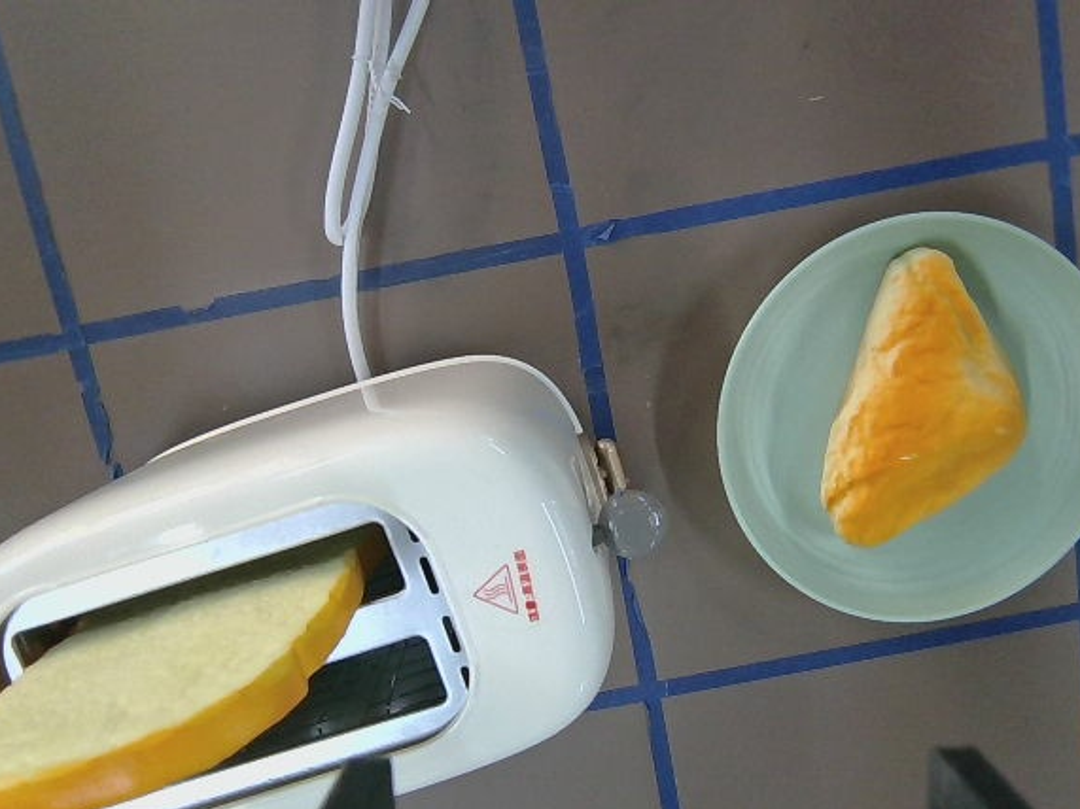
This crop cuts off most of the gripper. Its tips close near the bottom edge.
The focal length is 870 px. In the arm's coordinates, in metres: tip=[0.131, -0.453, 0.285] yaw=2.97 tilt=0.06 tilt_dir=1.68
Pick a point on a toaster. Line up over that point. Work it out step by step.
Toaster: pixel (490, 494)
Where the gripper would land: (619, 556)
Gap right in the picture ≈ -0.041 m
Gap up in the picture ≈ 0.028 m
Picture right, in the arm's axes = (cos(yaw), sin(yaw)) = (cos(2.97), sin(2.97)) = (-0.985, 0.171)
Picture up, in the arm's axes = (-sin(yaw), cos(yaw)) = (-0.171, -0.985)
Move = gap right × picture right + gap up × picture up = -0.041 × (-0.985, 0.171) + 0.028 × (-0.171, -0.985) = (0.036, -0.035) m
Target = tip + move = (0.131, -0.453) + (0.036, -0.035) = (0.167, -0.488) m
Distance to move = √(0.036² + (-0.035)²) = 0.050 m
Lined up before moving (within 0.02 m)? 0.050 ≥ 0.02, so no
